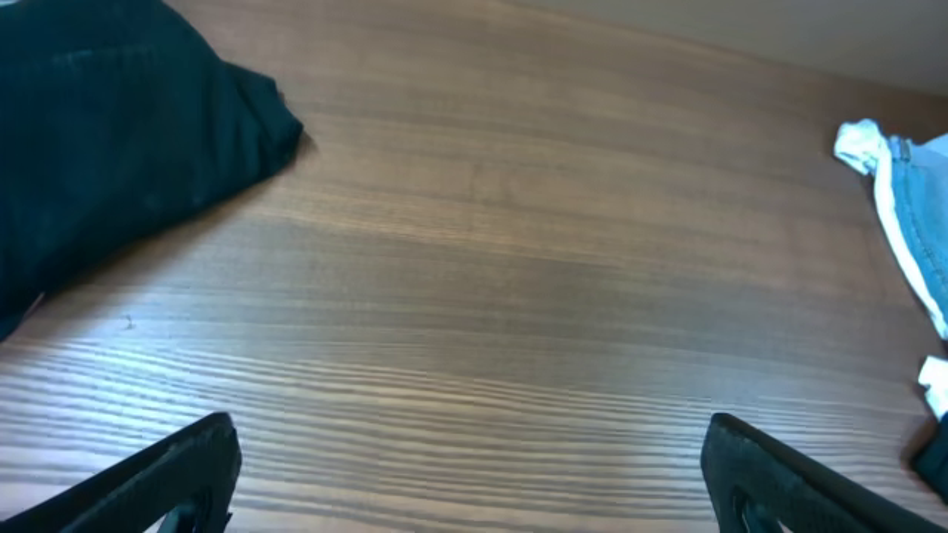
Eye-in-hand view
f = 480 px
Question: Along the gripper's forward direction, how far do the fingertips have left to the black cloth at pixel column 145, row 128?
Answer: 12.2 inches

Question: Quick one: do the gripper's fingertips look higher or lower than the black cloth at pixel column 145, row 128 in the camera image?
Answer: lower

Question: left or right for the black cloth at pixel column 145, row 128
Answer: left

